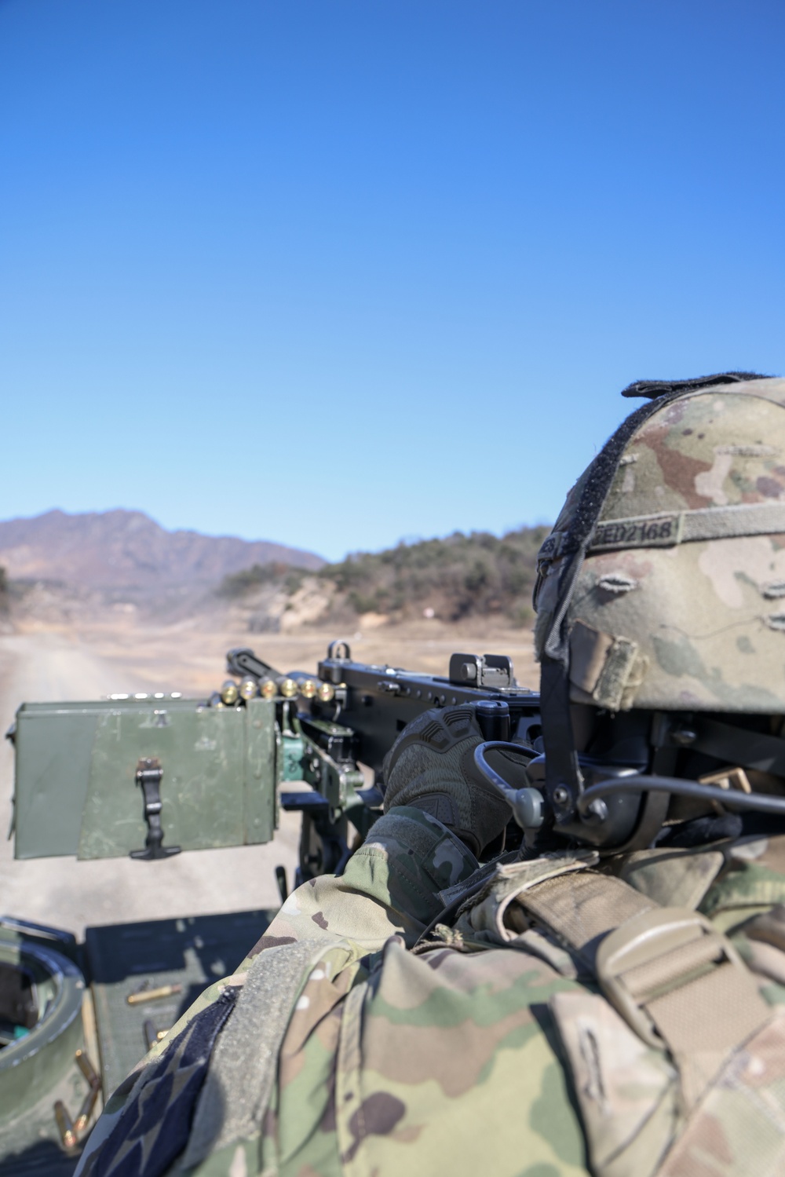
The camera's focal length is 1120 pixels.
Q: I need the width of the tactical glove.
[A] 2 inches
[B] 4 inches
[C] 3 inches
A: [B] 4 inches
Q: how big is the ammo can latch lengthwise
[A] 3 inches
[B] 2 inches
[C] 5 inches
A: [C] 5 inches
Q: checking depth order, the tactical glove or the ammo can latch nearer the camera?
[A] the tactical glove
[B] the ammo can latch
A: [A] the tactical glove
